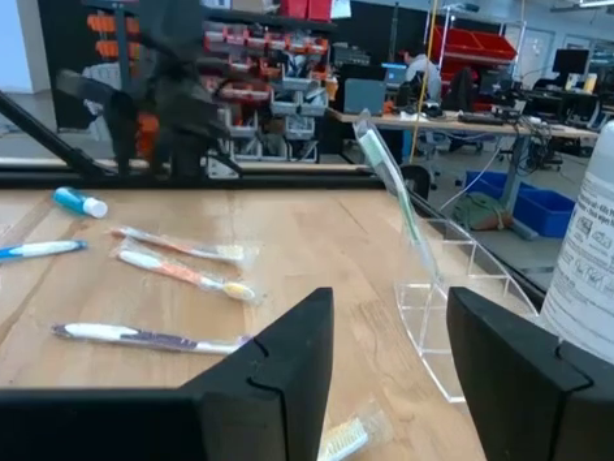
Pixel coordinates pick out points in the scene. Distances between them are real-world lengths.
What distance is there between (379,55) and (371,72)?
6.518ft

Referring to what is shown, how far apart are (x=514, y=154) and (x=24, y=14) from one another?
15.244 feet

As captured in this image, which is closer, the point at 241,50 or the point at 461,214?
the point at 241,50

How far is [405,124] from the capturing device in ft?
7.352

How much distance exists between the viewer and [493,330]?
7.6cm

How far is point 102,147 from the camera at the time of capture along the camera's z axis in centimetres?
265.6

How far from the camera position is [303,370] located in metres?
0.069

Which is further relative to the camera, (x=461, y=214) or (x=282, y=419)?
(x=461, y=214)

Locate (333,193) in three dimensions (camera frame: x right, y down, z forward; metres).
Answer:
(0.050, -0.067, 0.759)

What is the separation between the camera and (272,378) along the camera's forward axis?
2.42 inches

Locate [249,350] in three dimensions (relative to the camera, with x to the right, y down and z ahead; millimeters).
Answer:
(-9, 20, 71)

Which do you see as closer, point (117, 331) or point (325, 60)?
point (117, 331)

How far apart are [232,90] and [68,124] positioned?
2150 mm

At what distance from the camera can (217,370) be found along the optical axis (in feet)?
0.213

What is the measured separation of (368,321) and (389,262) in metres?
0.133

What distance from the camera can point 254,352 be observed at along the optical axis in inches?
2.78

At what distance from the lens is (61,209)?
0.609m
